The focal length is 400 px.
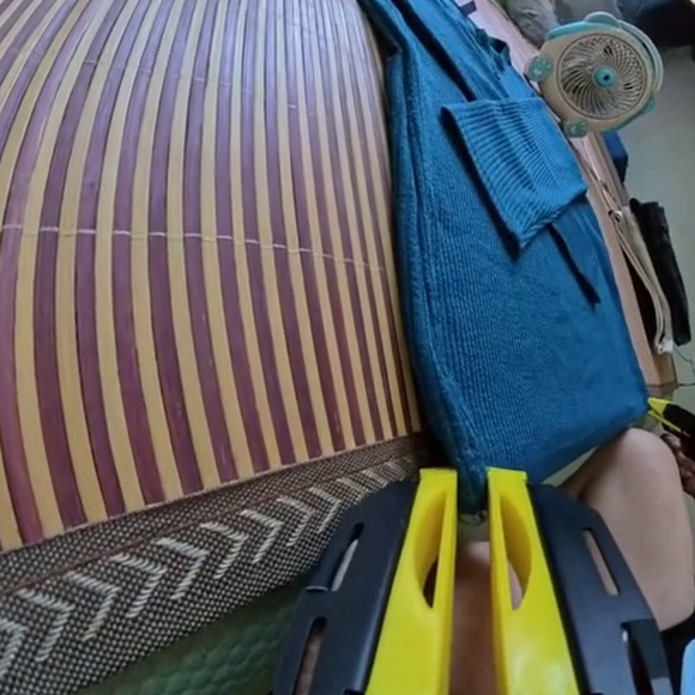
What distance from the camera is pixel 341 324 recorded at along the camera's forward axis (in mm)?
172

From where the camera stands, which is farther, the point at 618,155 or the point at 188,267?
the point at 618,155

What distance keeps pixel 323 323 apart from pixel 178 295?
0.194 feet

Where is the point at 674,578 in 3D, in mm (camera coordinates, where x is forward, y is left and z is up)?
(342, -439, -293)

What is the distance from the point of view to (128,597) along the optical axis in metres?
0.09

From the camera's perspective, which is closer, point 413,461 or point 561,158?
point 413,461

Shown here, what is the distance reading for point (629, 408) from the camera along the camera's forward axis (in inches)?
18.64

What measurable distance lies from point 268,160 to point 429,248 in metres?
0.09

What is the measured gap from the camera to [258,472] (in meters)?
0.13

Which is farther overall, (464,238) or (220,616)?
(464,238)

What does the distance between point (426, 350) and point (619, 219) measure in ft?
3.65

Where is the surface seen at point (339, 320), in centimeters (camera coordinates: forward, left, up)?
(17.2, 0.4, 1.1)

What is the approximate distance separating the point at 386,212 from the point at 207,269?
11.3 centimetres

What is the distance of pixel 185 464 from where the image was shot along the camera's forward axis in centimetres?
11.2

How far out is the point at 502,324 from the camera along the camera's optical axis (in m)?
0.28

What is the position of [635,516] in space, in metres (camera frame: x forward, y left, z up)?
(0.403, -0.388, -0.213)

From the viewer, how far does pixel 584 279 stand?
48.2 centimetres

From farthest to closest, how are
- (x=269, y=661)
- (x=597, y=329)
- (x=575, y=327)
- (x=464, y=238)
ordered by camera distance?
(x=597, y=329) → (x=575, y=327) → (x=464, y=238) → (x=269, y=661)

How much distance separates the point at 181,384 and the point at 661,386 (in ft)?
3.84

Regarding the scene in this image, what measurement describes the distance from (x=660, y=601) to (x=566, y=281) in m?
0.46

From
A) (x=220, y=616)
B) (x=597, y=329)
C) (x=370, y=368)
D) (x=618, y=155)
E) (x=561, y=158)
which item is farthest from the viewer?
(x=618, y=155)

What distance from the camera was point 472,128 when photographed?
0.33 meters

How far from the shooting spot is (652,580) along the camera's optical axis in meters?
0.35
